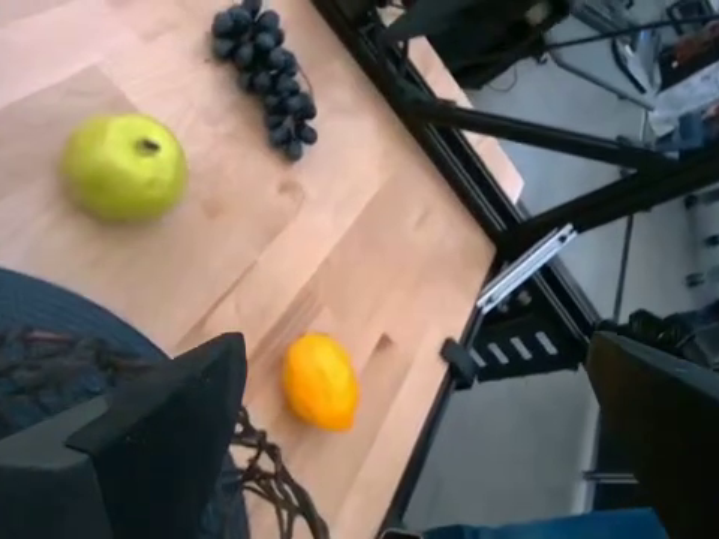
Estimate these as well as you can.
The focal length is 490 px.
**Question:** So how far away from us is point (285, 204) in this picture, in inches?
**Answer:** Point (285, 204) sits about 17.6 inches away.

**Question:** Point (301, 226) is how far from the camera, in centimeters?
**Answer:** The depth is 45.1 centimeters.

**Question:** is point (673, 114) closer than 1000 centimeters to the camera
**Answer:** yes

